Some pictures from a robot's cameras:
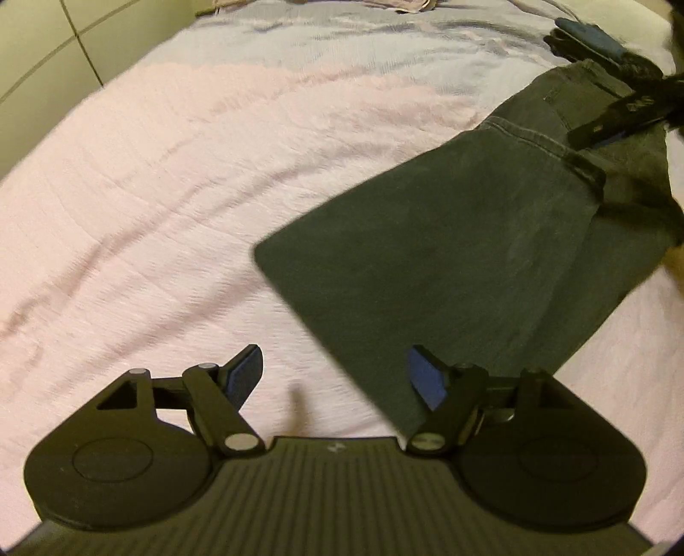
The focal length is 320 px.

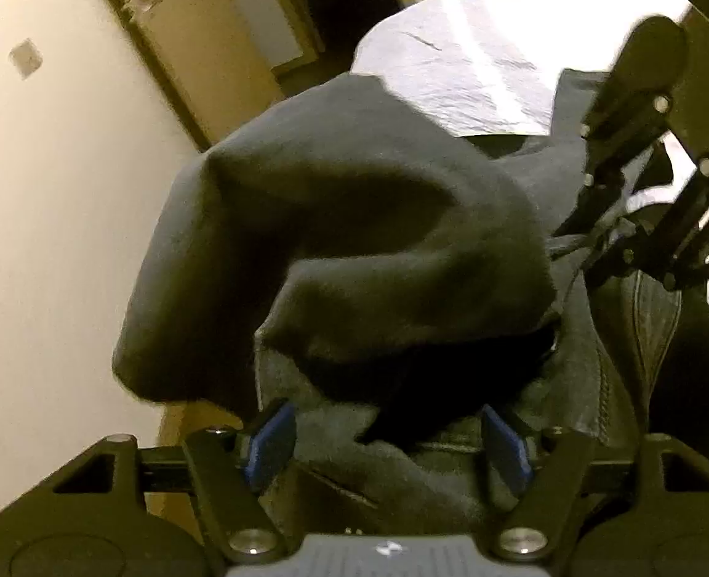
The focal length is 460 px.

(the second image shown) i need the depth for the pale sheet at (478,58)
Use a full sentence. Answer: Along the camera's viewing axis, the pale sheet at (478,58) is 0.634 m out.
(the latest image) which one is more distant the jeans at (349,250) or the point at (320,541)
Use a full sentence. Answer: Comparing the jeans at (349,250) with the point at (320,541), the object at greater depth is the jeans at (349,250).
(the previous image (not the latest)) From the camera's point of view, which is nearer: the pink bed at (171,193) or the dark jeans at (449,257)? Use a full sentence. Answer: Looking at the pink bed at (171,193) and the dark jeans at (449,257), what sits nearer the lens is the dark jeans.
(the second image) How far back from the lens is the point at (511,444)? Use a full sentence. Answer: Along the camera's viewing axis, the point at (511,444) is 0.098 m out.
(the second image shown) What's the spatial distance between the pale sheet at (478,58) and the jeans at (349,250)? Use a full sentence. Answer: distance from the pale sheet at (478,58) to the jeans at (349,250) is roughly 0.625 m
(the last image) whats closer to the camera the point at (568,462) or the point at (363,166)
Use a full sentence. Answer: Of the point at (363,166) and the point at (568,462), the one nearer the lens is the point at (568,462).
